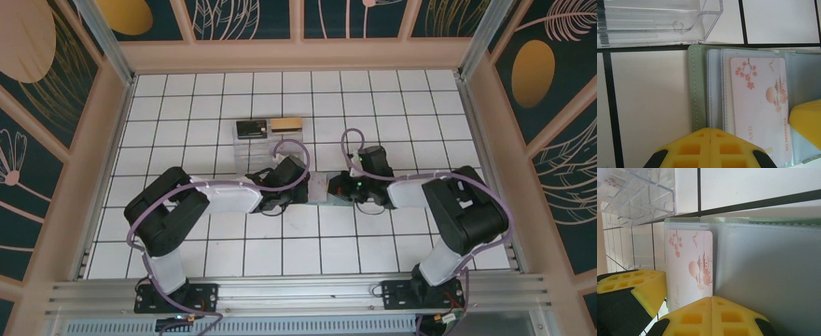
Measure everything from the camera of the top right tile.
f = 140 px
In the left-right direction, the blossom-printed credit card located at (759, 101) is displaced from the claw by 3.7 cm to the right.
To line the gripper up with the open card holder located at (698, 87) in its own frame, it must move 2.7 cm up.
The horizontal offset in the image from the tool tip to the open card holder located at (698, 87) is 0.8 cm to the left.
